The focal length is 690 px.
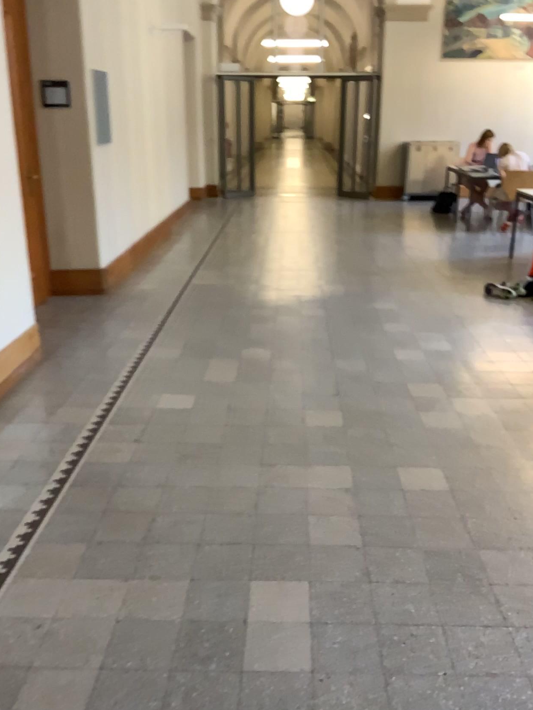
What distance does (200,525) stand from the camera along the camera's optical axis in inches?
104

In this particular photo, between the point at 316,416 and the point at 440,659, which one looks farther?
the point at 316,416

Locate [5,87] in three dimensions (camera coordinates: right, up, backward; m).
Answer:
(-1.45, 1.49, -3.78)

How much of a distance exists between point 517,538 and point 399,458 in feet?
2.32

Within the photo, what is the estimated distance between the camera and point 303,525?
2.65 meters

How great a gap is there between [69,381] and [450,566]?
247 cm

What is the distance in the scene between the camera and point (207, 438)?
3.34m

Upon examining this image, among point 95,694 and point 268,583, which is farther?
point 268,583

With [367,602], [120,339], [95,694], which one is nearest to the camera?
[95,694]

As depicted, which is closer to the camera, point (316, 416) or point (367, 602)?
point (367, 602)

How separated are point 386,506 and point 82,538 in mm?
1179

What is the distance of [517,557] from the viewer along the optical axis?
2450 mm

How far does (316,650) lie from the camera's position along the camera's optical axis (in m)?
2.04

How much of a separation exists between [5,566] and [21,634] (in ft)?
1.14

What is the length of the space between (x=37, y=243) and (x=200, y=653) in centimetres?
345

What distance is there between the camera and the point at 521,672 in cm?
196

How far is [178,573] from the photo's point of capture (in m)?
2.38

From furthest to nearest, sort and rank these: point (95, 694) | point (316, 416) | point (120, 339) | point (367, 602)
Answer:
point (120, 339) → point (316, 416) → point (367, 602) → point (95, 694)

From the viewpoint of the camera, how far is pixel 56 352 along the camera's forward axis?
4456 mm

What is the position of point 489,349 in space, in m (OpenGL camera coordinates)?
(1.48, 0.04, -4.54)

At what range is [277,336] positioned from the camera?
4.73 meters

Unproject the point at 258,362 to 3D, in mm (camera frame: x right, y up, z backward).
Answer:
(-49, -44, -4290)

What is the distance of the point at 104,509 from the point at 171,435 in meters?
0.68
